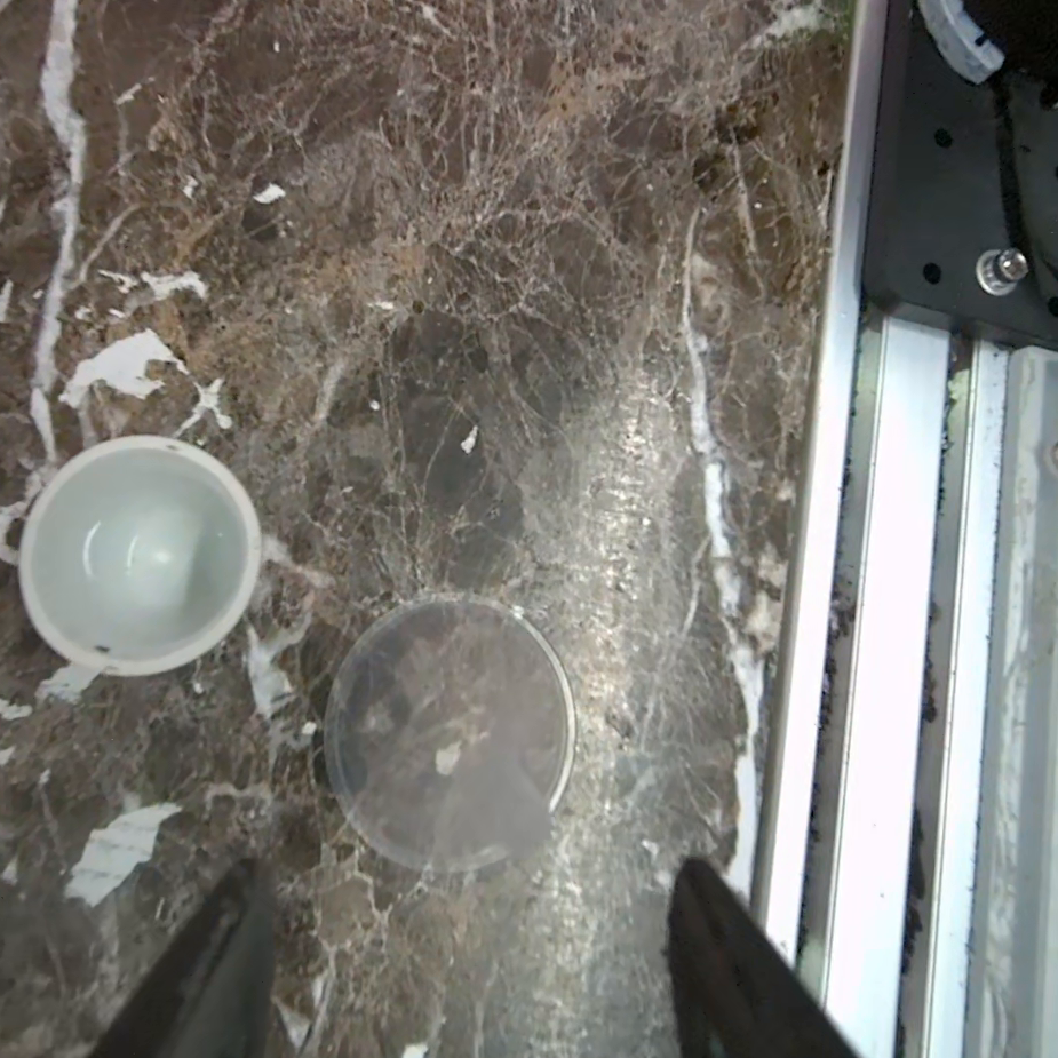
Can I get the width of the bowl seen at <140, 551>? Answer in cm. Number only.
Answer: 4.5
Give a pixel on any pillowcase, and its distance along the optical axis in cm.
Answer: No pillowcase in this image.
